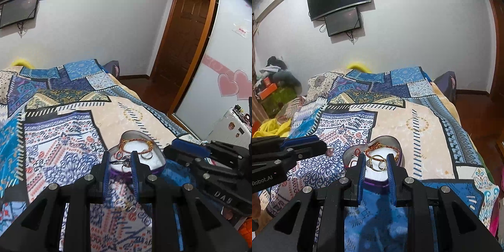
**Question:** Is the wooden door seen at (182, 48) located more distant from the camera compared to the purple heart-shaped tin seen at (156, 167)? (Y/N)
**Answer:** Y

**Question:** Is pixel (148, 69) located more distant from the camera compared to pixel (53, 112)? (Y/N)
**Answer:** Y

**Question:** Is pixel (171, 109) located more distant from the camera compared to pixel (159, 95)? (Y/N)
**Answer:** N

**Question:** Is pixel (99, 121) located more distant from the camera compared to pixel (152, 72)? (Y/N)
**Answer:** N

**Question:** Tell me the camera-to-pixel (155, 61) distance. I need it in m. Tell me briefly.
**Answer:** It's 1.85 metres away.

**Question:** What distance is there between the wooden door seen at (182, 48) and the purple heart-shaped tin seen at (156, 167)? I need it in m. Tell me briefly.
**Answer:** Roughly 1.87 metres.

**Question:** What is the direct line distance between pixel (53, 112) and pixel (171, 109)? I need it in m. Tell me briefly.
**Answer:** That's roughly 1.23 metres.

